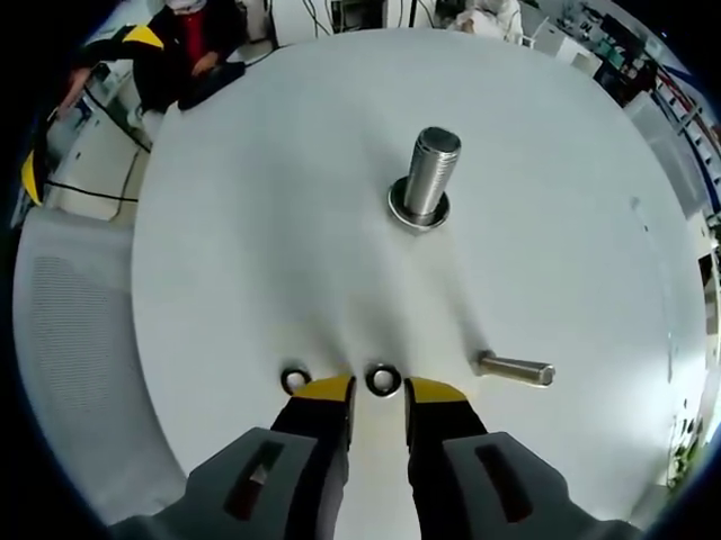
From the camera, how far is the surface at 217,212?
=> 15.3 cm
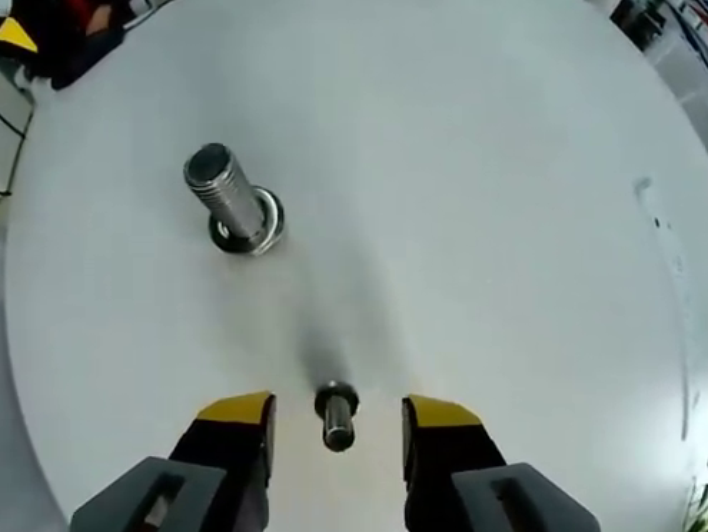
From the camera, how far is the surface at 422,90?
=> 18.5 cm
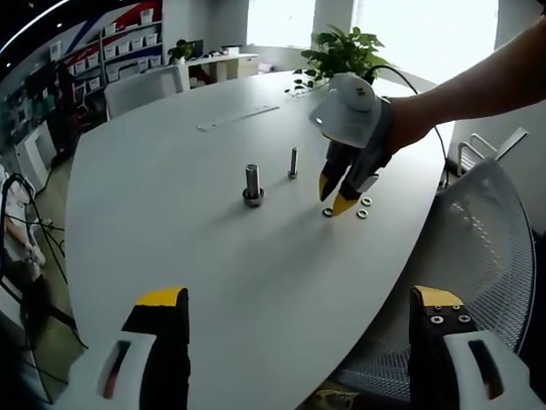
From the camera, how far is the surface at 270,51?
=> 327.1 cm
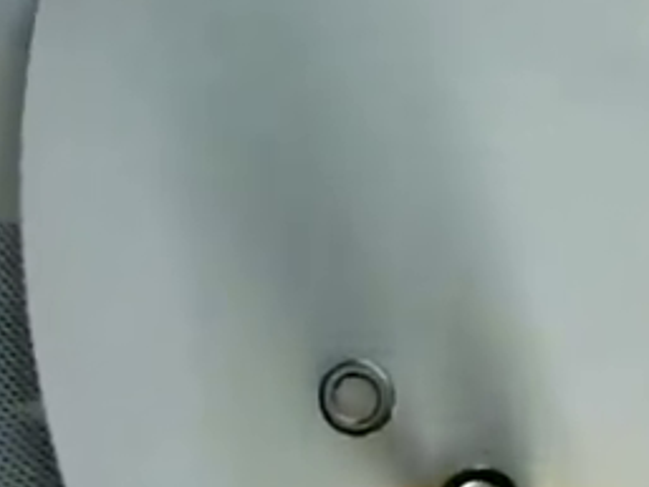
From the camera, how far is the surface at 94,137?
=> 17.3 cm
